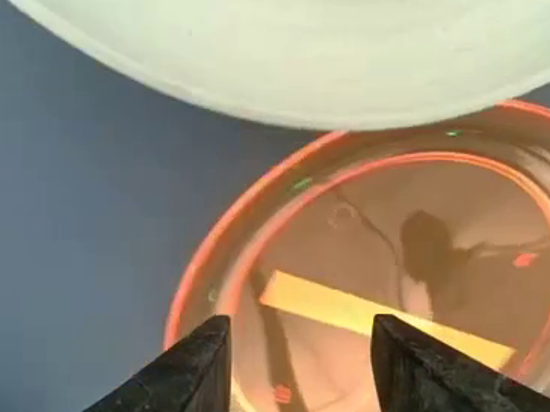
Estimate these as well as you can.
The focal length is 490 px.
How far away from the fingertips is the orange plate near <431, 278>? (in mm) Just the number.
67
